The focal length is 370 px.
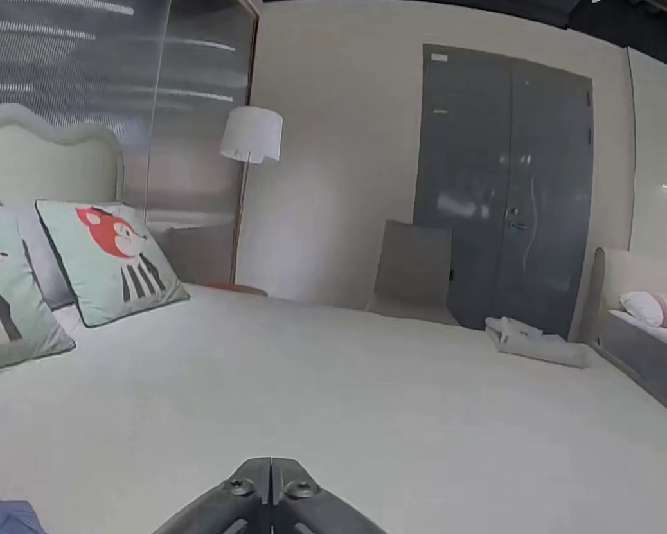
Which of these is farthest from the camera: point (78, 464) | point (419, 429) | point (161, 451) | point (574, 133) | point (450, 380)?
point (574, 133)

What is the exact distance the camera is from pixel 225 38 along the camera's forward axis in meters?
2.302

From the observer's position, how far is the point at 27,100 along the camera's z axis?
2.929 feet

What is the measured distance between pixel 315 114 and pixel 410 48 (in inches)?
37.50

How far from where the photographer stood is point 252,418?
49.5 cm

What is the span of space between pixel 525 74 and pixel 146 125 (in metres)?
2.745

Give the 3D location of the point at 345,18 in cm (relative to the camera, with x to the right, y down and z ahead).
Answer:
(16.7, -207.0, 263.6)

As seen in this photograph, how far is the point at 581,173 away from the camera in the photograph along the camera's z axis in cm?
246.5

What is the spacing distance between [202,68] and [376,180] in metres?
1.476

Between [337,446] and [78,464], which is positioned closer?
[78,464]

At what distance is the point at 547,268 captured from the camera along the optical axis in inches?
102.37

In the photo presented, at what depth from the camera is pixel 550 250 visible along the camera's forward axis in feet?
8.467

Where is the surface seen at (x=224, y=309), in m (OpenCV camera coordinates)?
(-0.332, 0.128, 1.076)

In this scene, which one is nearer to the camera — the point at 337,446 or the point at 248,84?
the point at 337,446

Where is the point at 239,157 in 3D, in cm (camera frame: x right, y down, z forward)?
(-56.8, -69.4, 216.7)

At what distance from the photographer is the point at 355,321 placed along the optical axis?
1.121m

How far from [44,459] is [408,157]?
9.087ft

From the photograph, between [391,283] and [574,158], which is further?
[574,158]

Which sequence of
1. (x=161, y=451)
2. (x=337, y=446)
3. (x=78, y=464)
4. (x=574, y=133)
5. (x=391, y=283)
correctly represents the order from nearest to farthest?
(x=78, y=464) < (x=161, y=451) < (x=337, y=446) < (x=391, y=283) < (x=574, y=133)

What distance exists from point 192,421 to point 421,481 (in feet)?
1.057

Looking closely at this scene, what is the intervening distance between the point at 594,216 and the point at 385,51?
207.8 cm

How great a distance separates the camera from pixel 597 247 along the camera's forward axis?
2.498 metres

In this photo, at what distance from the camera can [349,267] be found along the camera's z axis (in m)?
2.827
